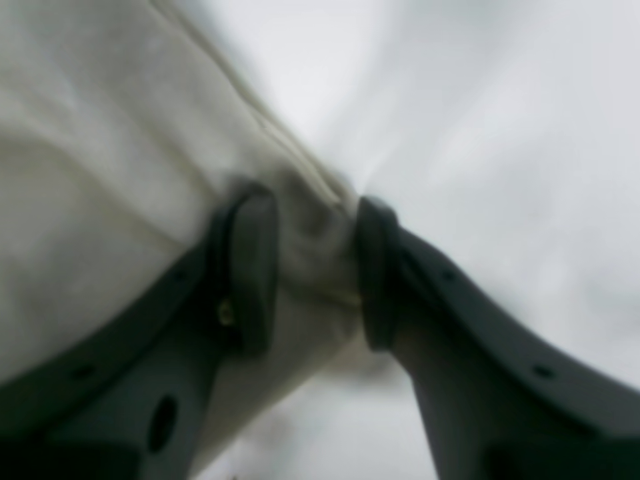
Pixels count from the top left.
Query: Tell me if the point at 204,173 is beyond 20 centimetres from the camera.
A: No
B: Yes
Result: A
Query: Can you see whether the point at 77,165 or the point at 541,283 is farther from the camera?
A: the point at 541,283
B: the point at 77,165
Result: A
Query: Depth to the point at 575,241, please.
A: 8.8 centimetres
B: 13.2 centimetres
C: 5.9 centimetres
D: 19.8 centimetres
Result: B
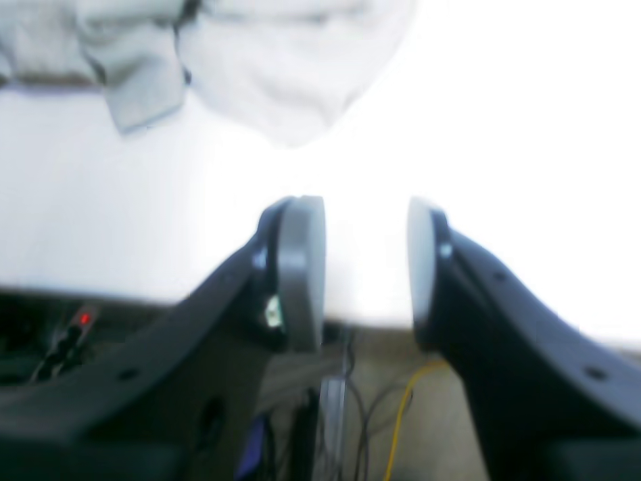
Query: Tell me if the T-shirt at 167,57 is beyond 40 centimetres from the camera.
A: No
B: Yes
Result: A
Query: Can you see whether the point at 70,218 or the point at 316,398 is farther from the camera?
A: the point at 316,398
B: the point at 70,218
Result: A
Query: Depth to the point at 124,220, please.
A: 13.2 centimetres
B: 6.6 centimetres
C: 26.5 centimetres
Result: C
